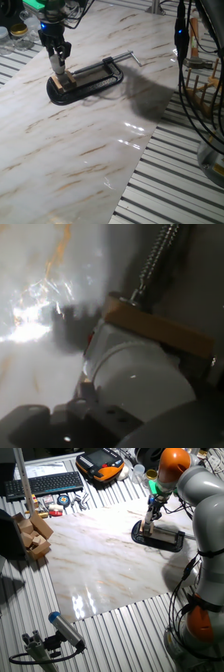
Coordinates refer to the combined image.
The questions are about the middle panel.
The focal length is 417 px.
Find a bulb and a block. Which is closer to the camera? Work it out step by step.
Bulb: pixel (132, 381), depth ~ 19.3 cm
Block: pixel (161, 328), depth ~ 26.9 cm
Depths: 19.3 < 26.9
Answer: bulb
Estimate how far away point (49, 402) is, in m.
0.313
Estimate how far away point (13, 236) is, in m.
0.304
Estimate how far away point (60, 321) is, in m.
0.309
